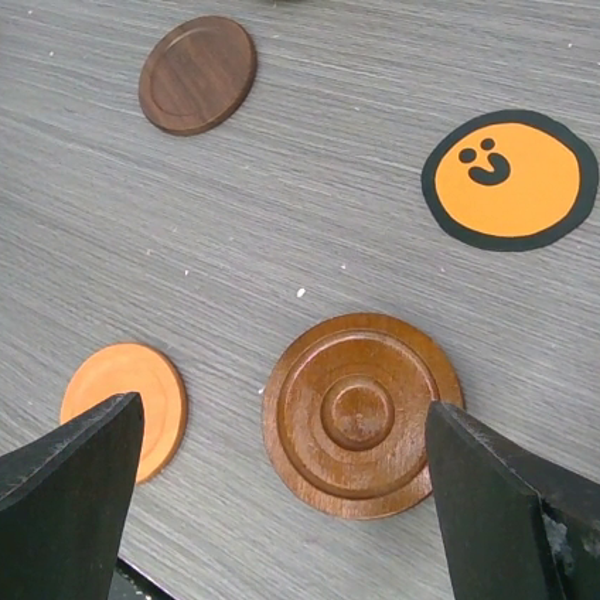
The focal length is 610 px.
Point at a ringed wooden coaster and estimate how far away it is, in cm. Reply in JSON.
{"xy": [364, 371], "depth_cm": 32.9}
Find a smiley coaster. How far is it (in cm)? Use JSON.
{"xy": [510, 176], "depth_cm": 33.1}
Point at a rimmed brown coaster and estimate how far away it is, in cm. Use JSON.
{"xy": [201, 62], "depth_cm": 41.8}
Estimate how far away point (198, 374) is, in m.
0.37
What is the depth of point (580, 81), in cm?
33.0
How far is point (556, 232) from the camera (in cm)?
31.6
